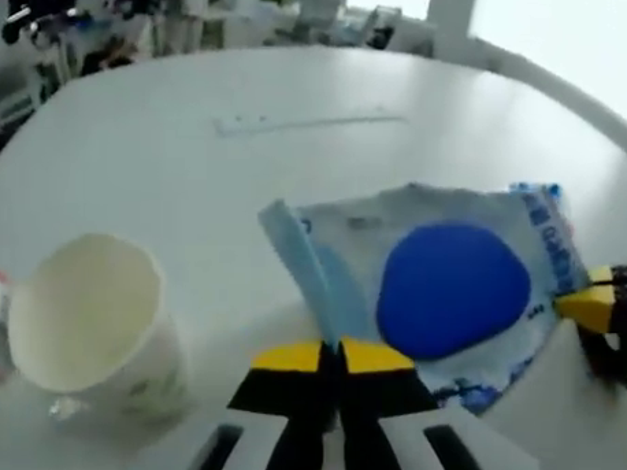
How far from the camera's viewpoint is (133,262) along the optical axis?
93mm

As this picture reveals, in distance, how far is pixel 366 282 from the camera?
0.140 meters

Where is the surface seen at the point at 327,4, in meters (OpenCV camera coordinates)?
(0.112, -2.238, 2.185)

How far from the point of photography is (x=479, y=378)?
122 millimetres

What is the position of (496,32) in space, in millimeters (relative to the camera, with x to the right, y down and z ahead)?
(1598, -1767, 1705)

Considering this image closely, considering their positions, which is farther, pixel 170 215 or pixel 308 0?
pixel 308 0

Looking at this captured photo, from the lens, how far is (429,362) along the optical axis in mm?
127

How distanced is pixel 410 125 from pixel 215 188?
304 millimetres

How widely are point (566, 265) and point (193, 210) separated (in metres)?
0.292

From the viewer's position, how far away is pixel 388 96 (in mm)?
490

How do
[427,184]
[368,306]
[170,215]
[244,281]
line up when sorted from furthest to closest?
1. [427,184]
2. [170,215]
3. [244,281]
4. [368,306]

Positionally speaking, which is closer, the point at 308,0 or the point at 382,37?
the point at 382,37

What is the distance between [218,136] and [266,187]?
120 mm

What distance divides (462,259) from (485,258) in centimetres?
1.8

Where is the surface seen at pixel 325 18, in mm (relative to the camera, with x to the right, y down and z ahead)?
(85, -2020, 2174)

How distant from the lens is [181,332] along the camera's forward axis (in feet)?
0.508

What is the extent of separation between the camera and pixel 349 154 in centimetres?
31.6

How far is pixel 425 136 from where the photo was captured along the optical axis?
37.9 cm

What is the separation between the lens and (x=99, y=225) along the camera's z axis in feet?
0.669

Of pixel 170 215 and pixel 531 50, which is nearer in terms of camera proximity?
pixel 170 215

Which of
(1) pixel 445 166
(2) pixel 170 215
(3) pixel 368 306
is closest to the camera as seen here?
(3) pixel 368 306

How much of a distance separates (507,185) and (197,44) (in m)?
2.578

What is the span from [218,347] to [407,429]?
124mm
